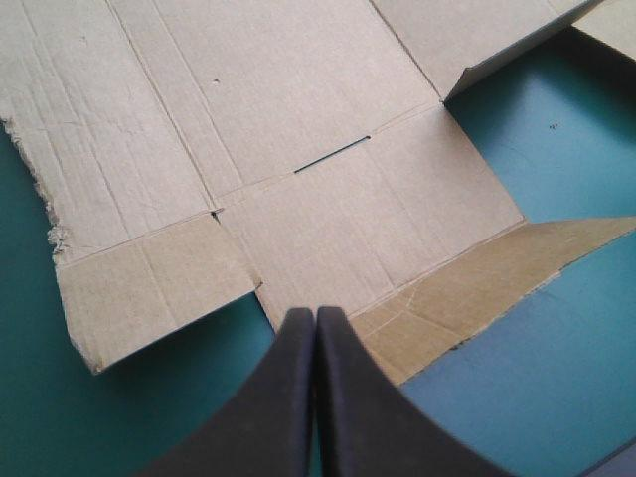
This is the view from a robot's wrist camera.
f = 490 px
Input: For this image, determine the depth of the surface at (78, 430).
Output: Around 277 mm.
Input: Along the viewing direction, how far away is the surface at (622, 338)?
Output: Estimated at 301 mm.
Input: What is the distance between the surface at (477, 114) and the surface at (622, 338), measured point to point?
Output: The distance is about 170 mm.
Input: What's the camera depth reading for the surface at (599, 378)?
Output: Depth: 293 mm.
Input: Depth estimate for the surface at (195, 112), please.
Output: That's 346 mm.
